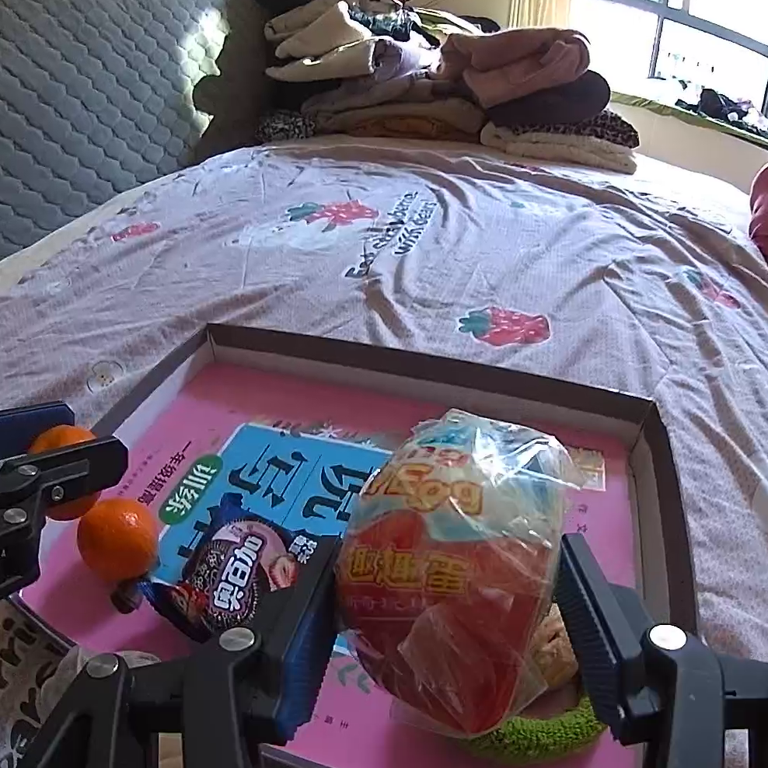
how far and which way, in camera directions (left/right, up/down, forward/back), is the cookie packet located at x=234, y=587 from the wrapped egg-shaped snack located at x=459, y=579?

Left: 8.3 centimeters, down: 3.2 centimeters, forward: 7.1 centimeters

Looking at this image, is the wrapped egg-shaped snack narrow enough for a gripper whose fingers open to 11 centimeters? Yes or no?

Yes

